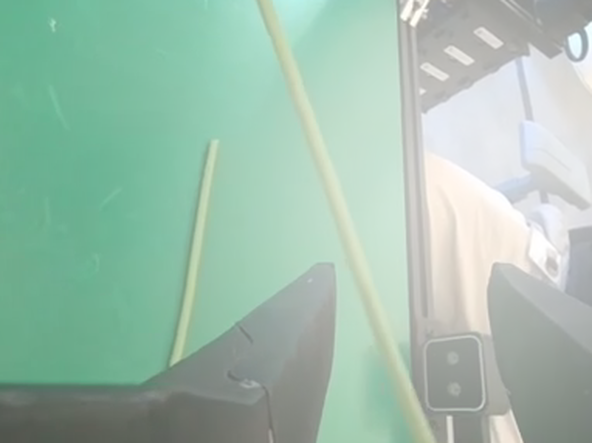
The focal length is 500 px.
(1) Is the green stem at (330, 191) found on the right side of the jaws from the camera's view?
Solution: no
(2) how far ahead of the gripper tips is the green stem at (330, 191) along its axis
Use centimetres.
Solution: 21.8 centimetres
